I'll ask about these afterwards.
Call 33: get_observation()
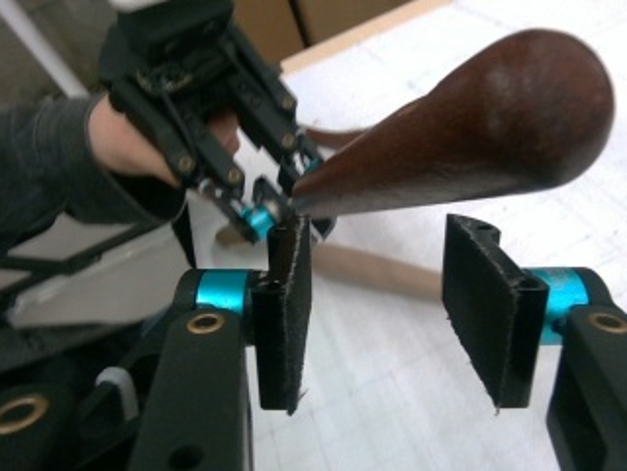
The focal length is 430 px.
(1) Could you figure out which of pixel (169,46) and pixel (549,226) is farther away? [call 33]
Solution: Pixel (549,226).
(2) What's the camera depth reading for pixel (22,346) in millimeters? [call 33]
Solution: 331 millimeters.
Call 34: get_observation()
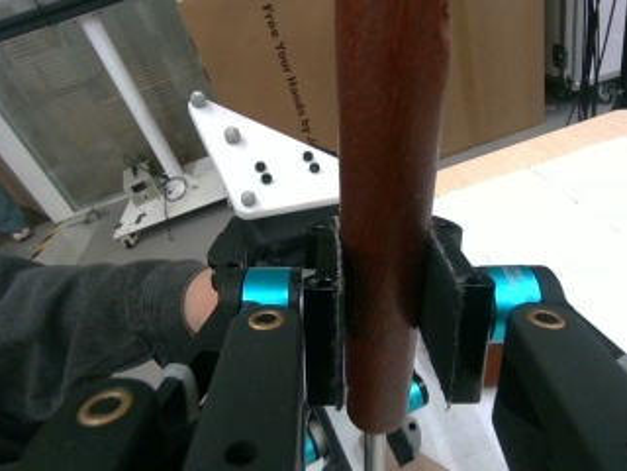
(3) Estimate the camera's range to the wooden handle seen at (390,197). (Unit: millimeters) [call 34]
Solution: 83 millimeters.
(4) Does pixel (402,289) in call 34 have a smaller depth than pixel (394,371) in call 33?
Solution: Yes.
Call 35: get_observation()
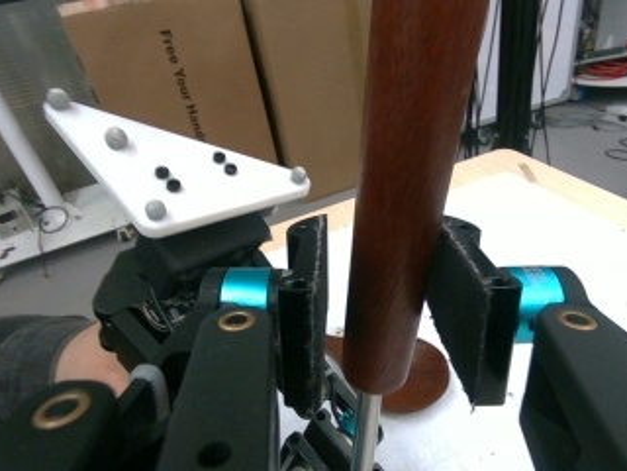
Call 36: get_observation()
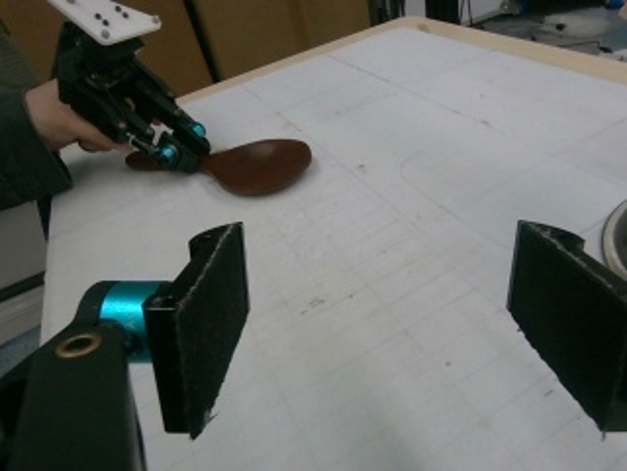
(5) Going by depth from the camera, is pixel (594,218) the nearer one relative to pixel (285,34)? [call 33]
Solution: Yes.
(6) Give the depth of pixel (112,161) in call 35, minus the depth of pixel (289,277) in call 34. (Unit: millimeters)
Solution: 69 millimeters.
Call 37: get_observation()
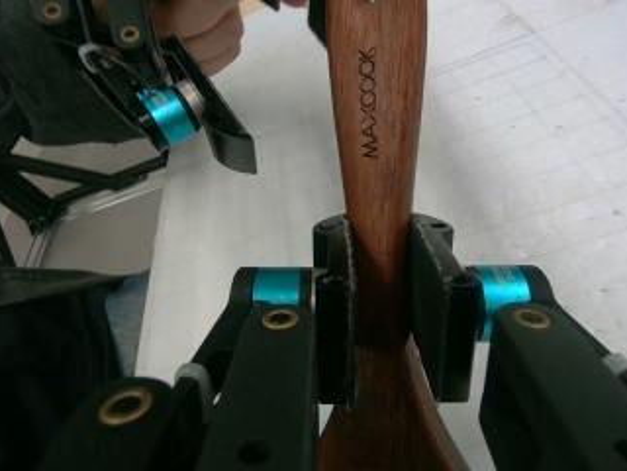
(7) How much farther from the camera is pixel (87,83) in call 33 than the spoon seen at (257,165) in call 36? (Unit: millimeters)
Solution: 2160 millimeters.
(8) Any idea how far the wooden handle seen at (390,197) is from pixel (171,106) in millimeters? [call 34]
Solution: 2700 millimeters.
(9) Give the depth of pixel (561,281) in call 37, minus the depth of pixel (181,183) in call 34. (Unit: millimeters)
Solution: -2180 millimeters.
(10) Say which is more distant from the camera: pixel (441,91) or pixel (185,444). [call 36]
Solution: Pixel (441,91).
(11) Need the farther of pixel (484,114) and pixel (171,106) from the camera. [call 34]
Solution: Pixel (171,106).
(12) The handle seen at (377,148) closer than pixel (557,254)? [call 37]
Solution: Yes.
